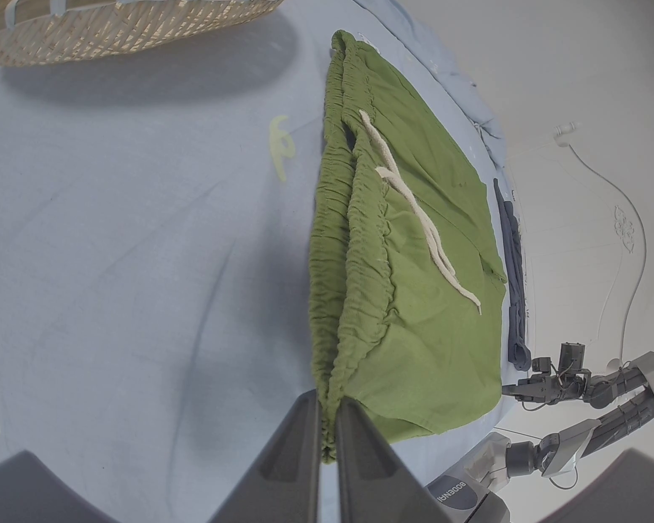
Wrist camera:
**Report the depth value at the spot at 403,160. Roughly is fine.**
Estimated at 18 centimeters.

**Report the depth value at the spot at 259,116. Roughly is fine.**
Estimated at 13 centimeters.

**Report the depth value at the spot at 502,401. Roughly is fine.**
Estimated at 40 centimeters.

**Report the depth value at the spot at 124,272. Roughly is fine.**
Estimated at 7 centimeters.

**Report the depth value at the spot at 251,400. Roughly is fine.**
Estimated at 10 centimeters.

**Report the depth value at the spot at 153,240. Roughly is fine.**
Estimated at 8 centimeters.

